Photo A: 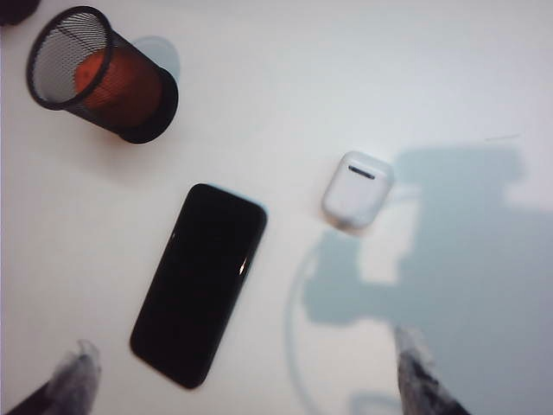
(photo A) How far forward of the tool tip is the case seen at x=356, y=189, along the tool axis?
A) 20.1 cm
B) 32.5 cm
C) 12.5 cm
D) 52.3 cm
A
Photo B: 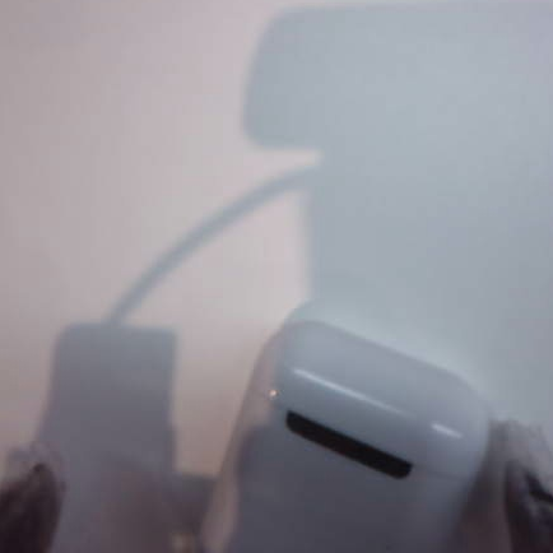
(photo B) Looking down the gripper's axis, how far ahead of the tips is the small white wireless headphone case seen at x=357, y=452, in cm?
0.5 cm
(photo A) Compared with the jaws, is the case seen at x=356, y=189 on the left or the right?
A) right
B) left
A
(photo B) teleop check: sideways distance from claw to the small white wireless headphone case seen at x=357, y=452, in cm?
1.3 cm right
